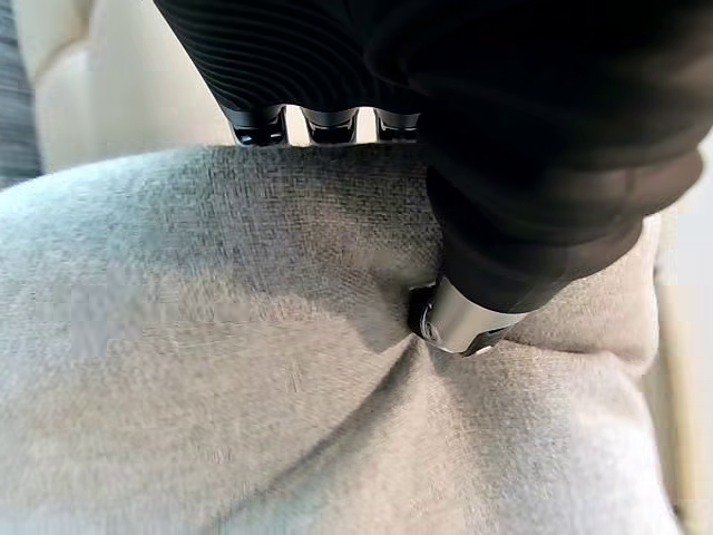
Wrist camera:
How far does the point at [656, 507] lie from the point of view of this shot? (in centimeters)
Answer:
That's 9.8 centimeters.
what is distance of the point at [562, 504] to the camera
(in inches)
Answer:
It's roughly 3.8 inches from the lens.
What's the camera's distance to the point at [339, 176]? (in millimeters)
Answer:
Estimated at 80 millimeters.
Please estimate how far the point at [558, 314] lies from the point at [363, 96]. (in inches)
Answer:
Roughly 3.2 inches in a straight line.
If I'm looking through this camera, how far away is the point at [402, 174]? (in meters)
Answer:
Close to 0.080 meters.
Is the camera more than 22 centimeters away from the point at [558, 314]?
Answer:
No
